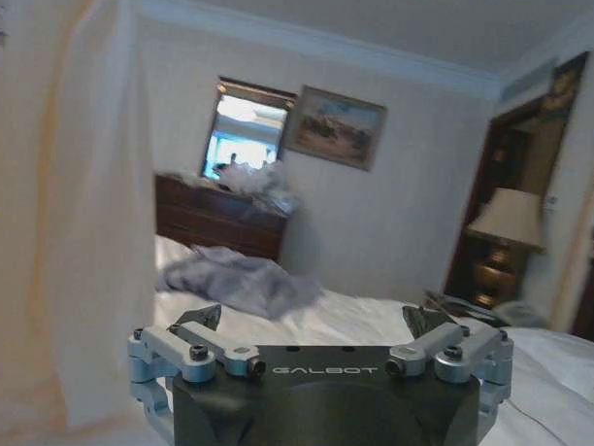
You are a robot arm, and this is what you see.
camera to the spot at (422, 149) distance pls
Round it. approximately 3.6 m
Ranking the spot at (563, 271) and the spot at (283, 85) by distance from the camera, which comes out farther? the spot at (283, 85)
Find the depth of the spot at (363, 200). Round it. approximately 3.6 m
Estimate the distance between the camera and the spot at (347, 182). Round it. approximately 3.6 m
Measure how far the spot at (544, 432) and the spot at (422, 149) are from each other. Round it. approximately 3.2 m
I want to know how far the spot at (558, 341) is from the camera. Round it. approximately 1.5 m
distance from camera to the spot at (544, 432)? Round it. approximately 0.7 m
